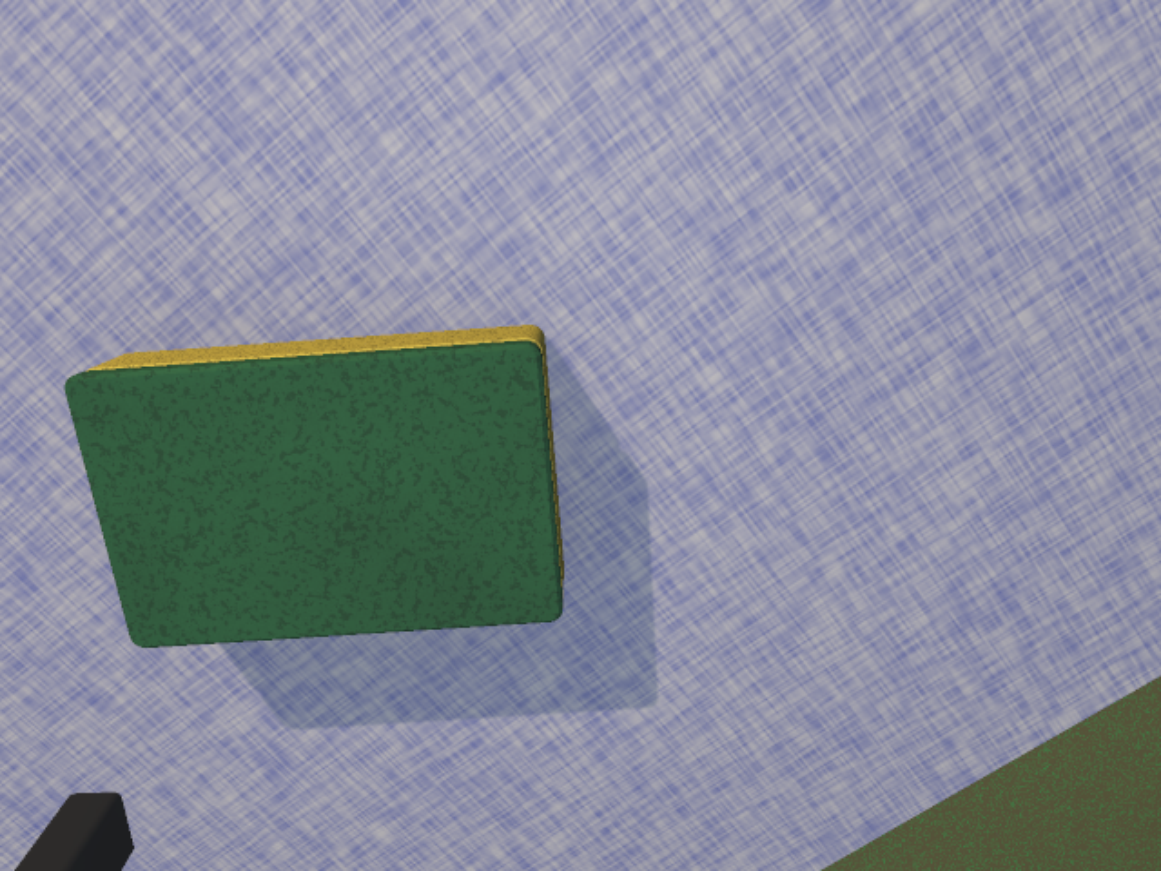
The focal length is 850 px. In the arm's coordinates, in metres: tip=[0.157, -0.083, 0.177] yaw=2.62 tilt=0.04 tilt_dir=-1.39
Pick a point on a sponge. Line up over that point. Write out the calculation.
Sponge: at (325, 485)
Spot straight below the gripper: (614, 411)
Gap right in the image ~ -0.068 m
Gap up in the image ~ -0.009 m
Image right, in the arm's axes = (cos(yaw), sin(yaw)) = (cos(2.62), sin(2.62)) = (-0.867, 0.498)
Image up, in the arm's axes = (-sin(yaw), cos(yaw)) = (-0.498, -0.867)
Move = gap right * image right + gap up * image up = -0.068 * (-0.867, 0.498) + (-0.009) * (-0.498, -0.867) = (0.063, -0.026) m
New position = tip + move = (0.157, -0.083) + (0.063, -0.026) = (0.220, -0.109) m
Distance to move = sqrt(0.063**2 + (-0.026)**2) = 0.068 m
Lined up before the move (within 0.02 m)? 0.068 >= 0.02, so no
